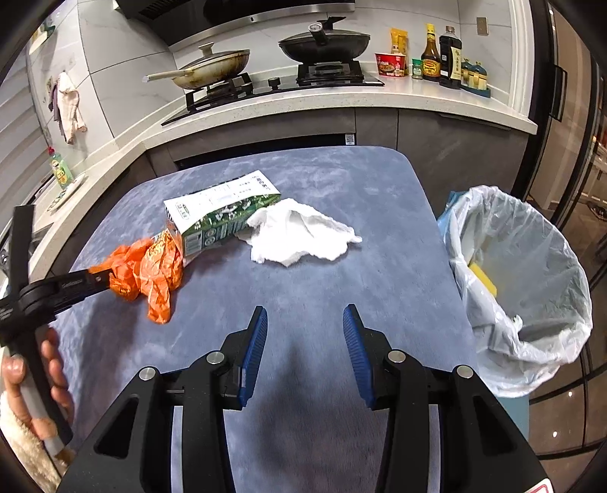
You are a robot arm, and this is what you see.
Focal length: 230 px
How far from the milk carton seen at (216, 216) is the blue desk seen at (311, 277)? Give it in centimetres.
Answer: Roughly 10.5 centimetres.
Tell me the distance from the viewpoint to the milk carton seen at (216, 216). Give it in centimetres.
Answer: Estimated at 20.7 centimetres.
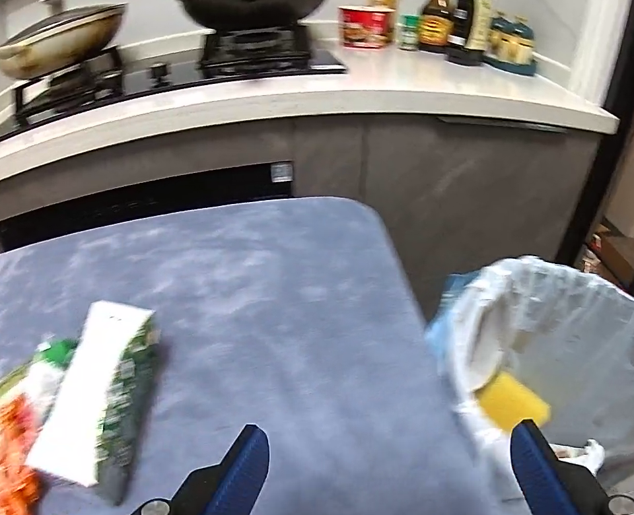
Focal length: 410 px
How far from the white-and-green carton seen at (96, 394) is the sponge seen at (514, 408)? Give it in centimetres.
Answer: Roughly 40.0 centimetres.
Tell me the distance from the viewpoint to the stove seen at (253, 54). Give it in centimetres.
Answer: Estimated at 74.5 centimetres.
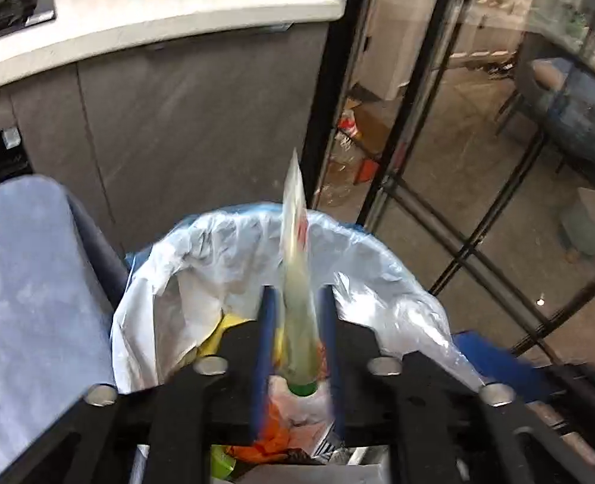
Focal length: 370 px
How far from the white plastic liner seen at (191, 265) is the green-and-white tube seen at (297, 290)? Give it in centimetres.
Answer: Roughly 17.8 centimetres.
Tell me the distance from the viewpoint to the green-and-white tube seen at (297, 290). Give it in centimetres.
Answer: Estimated at 13.8 centimetres.
